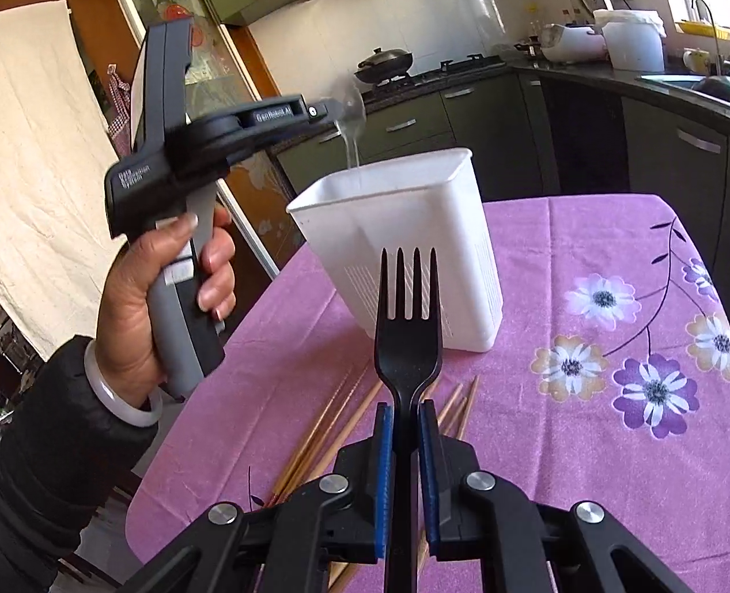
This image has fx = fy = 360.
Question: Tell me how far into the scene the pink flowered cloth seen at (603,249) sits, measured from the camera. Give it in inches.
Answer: About 12.4 inches.

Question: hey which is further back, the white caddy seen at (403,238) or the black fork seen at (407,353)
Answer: The white caddy.

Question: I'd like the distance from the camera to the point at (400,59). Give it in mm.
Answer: About 1534 millimetres.

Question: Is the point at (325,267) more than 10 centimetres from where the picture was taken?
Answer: Yes.

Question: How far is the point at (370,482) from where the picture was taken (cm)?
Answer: About 8.0 centimetres.

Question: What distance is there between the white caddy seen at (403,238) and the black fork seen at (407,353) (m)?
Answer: About 0.119 metres.

